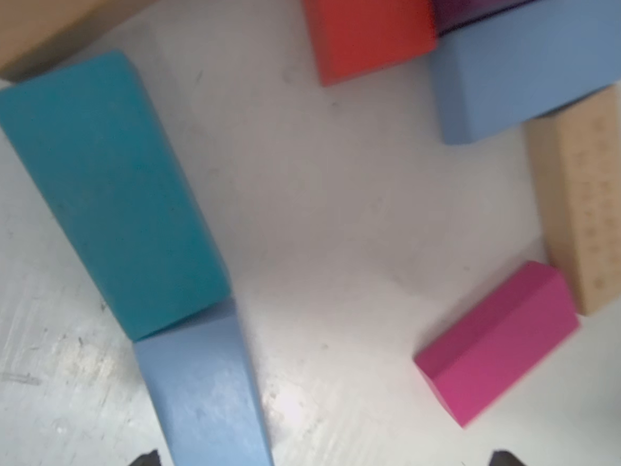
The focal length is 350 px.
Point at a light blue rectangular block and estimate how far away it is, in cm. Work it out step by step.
Pixel: (193, 361)
Edges: (161, 425), (257, 391)
Size in pixels = √((257 - 161)² + (425 - 391)²) = 102 px
Actual size ≈ 2.9 cm
Depth = focal length × actual size / size in pixels = 350 × 2.9 / 102 = 10.0 cm
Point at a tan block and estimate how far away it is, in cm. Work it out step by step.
Pixel: (574, 140)
Edges: (570, 105), (597, 310)
Size in pixels = √((597 - 570)² + (310 - 105)²) = 207 px
Actual size ≈ 7.4 cm
Depth = focal length × actual size / size in pixels = 350 × 7.4 / 207 = 12.5 cm
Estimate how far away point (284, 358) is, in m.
0.125
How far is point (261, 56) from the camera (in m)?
0.096
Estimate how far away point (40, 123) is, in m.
0.078
